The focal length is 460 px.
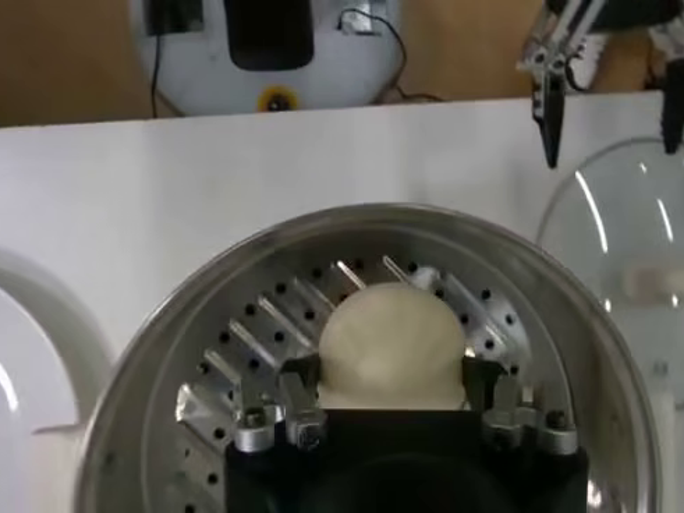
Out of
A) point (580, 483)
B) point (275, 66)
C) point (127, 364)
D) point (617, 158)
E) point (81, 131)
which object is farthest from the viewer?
point (275, 66)

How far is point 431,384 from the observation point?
22.8 cm

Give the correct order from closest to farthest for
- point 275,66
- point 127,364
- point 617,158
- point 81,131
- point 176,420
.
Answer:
1. point 127,364
2. point 176,420
3. point 81,131
4. point 617,158
5. point 275,66

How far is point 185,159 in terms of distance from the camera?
436 millimetres

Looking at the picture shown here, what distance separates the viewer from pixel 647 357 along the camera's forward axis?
47.1cm

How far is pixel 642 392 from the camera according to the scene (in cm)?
24.3

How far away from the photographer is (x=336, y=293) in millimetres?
288

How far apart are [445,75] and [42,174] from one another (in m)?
1.03

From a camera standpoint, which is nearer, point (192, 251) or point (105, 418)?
point (105, 418)

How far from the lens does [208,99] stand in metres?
0.96

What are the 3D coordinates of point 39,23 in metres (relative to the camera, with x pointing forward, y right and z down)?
(1.168, -0.735, -0.568)

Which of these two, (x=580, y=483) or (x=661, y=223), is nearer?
(x=580, y=483)

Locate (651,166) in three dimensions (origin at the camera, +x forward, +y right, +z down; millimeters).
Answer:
(478, 334, -97)

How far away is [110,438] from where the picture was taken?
22.9 cm

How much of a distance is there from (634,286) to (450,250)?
29.6 cm

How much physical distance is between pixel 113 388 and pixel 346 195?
0.28m

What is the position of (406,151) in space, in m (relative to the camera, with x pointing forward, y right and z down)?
(0.455, 0.064, -0.104)

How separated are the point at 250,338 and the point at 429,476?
0.555 feet

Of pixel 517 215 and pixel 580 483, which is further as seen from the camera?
pixel 517 215

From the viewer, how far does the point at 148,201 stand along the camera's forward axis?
1.419 ft

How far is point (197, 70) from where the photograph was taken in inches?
37.86

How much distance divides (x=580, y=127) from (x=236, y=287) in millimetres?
401

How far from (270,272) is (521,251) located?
14.4 centimetres
